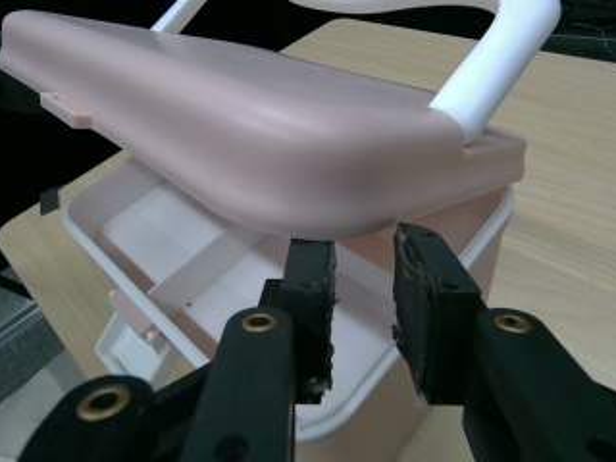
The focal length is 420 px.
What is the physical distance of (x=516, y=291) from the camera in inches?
11.58

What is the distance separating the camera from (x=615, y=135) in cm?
38.0

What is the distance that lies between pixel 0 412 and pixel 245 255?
358 mm

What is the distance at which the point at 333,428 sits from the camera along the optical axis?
13.4cm

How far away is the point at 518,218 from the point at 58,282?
16.28 inches

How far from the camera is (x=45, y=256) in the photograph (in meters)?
0.426

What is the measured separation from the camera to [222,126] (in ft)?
0.303

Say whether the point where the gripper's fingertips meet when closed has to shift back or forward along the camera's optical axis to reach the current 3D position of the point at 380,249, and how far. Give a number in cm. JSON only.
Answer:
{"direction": "forward", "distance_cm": 9.7}

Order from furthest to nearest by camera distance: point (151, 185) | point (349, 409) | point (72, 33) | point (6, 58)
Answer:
point (151, 185) > point (6, 58) > point (72, 33) > point (349, 409)

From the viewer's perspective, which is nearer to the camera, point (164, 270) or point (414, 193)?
point (414, 193)

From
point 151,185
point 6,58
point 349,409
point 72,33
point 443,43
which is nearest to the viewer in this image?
point 349,409

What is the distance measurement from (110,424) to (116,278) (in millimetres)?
162

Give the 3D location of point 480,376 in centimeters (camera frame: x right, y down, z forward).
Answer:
(2.9, 2.5, 6.9)

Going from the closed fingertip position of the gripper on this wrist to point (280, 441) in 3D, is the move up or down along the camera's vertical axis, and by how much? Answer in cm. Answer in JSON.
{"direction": "down", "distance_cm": 1.8}

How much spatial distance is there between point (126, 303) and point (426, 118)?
156mm

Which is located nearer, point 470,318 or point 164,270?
point 470,318

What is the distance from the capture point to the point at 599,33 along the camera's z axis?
5.527 feet

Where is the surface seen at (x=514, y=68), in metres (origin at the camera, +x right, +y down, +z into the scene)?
(0.069, -0.055, 0.136)

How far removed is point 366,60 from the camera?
0.577 metres

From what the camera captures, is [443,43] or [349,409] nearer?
[349,409]

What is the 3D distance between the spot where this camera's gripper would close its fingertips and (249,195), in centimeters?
3.6

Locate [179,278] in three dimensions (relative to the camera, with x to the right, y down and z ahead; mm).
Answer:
(-61, 23, 203)

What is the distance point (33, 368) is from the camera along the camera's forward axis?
1.119 metres

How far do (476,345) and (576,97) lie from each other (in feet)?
1.550

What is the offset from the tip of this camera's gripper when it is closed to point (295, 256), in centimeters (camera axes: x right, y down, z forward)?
(-1.6, -0.1, -2.4)

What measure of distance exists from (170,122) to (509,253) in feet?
0.939

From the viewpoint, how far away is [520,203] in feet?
1.140
